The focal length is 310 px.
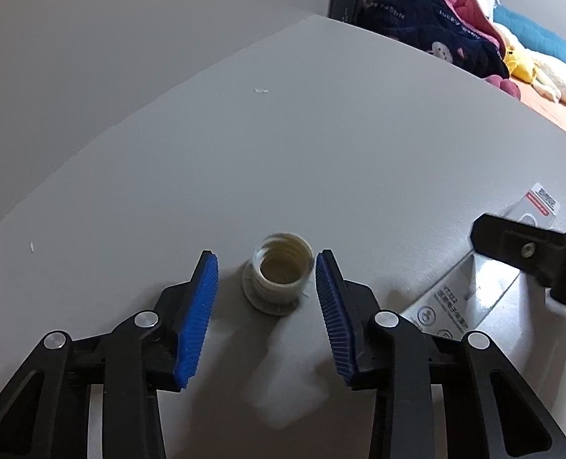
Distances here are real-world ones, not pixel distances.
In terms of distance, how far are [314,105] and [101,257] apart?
0.18 meters

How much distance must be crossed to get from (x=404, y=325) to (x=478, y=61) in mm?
505

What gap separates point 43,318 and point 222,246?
102 millimetres

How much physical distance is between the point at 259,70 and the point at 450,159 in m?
0.17

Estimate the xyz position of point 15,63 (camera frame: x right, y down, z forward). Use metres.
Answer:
(-0.143, -0.083, 0.100)

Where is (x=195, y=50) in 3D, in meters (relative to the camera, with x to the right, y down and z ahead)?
(-0.071, -0.146, 0.217)

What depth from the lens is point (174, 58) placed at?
0.20m

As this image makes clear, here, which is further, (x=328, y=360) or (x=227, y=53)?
(x=227, y=53)

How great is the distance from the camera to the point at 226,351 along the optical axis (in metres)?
0.12

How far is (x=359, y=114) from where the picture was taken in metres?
0.22

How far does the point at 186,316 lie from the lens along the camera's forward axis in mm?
82

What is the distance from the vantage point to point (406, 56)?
290mm

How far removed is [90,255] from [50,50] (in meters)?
0.12

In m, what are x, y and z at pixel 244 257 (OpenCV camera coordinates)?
(-0.018, 0.014, 0.147)

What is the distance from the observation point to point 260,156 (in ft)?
0.60

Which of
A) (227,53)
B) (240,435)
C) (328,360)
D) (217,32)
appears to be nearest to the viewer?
(240,435)

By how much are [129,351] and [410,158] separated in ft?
0.63

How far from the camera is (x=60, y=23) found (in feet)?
0.36

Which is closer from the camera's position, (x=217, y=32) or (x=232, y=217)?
(x=232, y=217)

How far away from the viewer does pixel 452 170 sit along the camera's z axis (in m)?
0.19

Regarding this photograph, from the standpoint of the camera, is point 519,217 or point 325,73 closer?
point 519,217

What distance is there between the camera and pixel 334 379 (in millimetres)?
118

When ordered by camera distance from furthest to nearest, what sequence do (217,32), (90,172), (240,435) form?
(217,32), (90,172), (240,435)
